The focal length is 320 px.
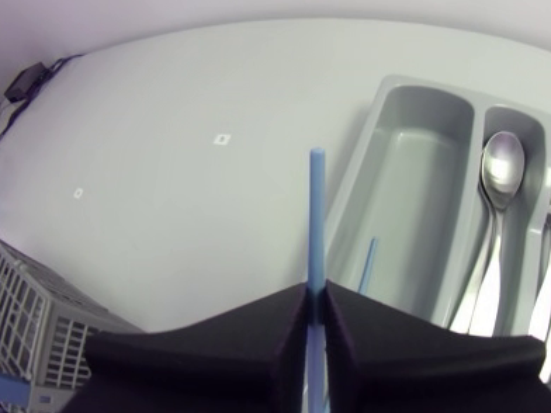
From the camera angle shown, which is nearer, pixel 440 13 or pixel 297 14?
pixel 440 13

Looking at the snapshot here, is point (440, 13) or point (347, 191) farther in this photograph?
point (440, 13)

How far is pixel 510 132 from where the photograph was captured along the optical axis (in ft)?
0.710

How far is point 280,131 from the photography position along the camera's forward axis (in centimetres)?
33.2

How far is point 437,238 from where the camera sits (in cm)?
22.7

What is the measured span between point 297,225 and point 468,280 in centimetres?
14.8

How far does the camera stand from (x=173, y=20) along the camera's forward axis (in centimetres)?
55.2

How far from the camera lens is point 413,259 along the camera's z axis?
22.7 centimetres

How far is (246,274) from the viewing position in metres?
0.265

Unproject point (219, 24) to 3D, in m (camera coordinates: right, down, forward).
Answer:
(-0.113, -0.335, 0.520)

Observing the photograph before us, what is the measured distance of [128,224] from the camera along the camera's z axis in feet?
1.099

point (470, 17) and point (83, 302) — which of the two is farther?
point (470, 17)

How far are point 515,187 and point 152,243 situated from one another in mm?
345

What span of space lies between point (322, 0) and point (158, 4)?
0.341 meters

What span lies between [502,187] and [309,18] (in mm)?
385

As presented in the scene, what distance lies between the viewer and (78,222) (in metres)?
0.367

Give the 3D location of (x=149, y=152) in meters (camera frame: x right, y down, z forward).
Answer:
(-0.162, -0.068, 0.383)

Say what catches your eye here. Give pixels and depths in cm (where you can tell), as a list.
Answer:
- organizer (425, 153): 26.7 cm
- blue straw (316, 222)
